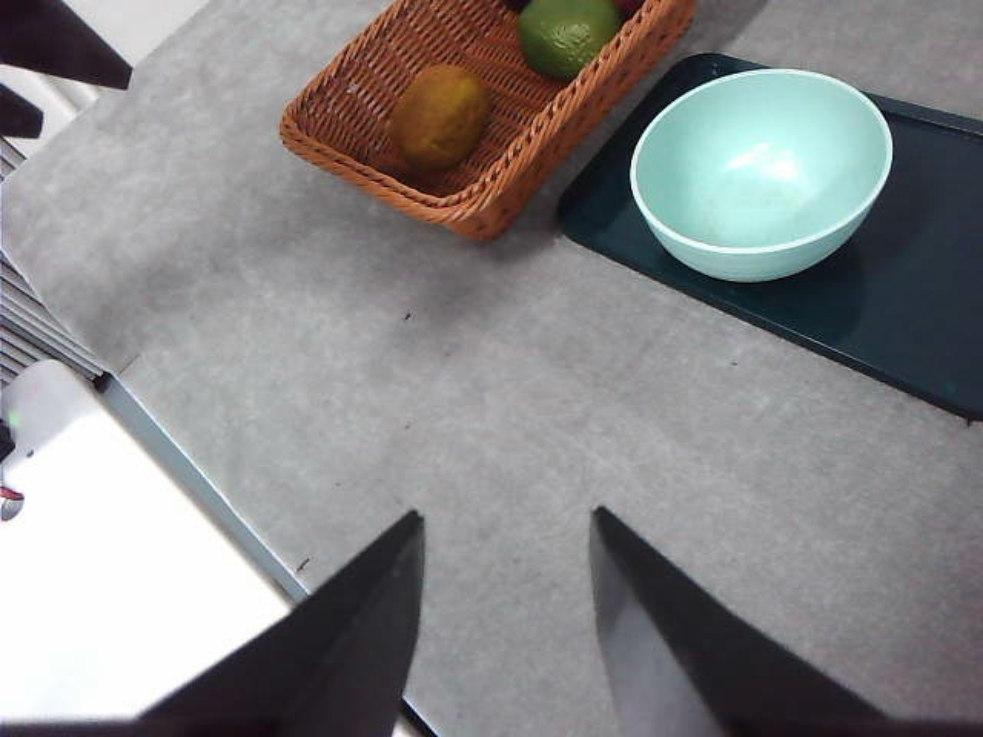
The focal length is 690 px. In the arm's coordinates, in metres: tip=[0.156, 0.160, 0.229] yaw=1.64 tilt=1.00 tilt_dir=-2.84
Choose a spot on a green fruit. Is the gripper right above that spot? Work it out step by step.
Green fruit: at (561, 31)
Where the gripper would land: (671, 705)
Offset right in the picture ≈ -0.010 m
Offset up in the picture ≈ 0.372 m
Picture right, in the arm's axes = (cos(yaw), sin(yaw)) = (cos(1.64), sin(1.64)) = (-0.069, 0.998)
Picture up, in the arm's axes = (-sin(yaw), cos(yaw)) = (-0.998, -0.069)
Move = offset right × picture right + offset up × picture up = -0.010 × (-0.069, 0.998) + 0.372 × (-0.998, -0.069) = (-0.371, -0.036) m
Goal = tip + move = (0.156, 0.160) + (-0.371, -0.036) = (-0.215, 0.124) m
Length of the move = √((-0.371)² + (-0.036)²) = 0.373 m
Lined up (within 0.02 m)? 0.373 ≥ 0.02, so no
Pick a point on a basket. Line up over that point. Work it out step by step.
Basket: at (332, 126)
Where the gripper would land: (671, 705)
Offset right in the picture ≈ -0.182 m
Offset up in the picture ≈ 0.371 m
Picture right, in the arm's axes = (cos(yaw), sin(yaw)) = (cos(1.64), sin(1.64)) = (-0.069, 0.998)
Picture up, in the arm's axes = (-sin(yaw), cos(yaw)) = (-0.998, -0.069)
Move = offset right × picture right + offset up × picture up = -0.182 × (-0.069, 0.998) + 0.371 × (-0.998, -0.069) = (-0.358, -0.207) m
Goal = tip + move = (0.156, 0.160) + (-0.358, -0.207) = (-0.202, -0.047) m
Length of the move = √((-0.358)² + (-0.207)²) = 0.414 m
Lined up before the move (within 0.02 m)? 0.414 ≥ 0.02, so no
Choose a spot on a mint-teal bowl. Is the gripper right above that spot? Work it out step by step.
Mint-teal bowl: at (762, 168)
Where the gripper would land: (671, 705)
Offset right in the picture ≈ 0.088 m
Offset up in the picture ≈ 0.266 m
Picture right, in the arm's axes = (cos(yaw), sin(yaw)) = (cos(1.64), sin(1.64)) = (-0.069, 0.998)
Picture up, in the arm's axes = (-sin(yaw), cos(yaw)) = (-0.998, -0.069)
Move = offset right × picture right + offset up × picture up = 0.088 × (-0.069, 0.998) + 0.266 × (-0.998, -0.069) = (-0.272, 0.069) m
Goal = tip + move = (0.156, 0.160) + (-0.272, 0.069) = (-0.116, 0.229) m
Length of the move = √((-0.272)² + 0.069²) = 0.281 m
Lined up (within 0.02 m)? 0.281 ≥ 0.02, so no
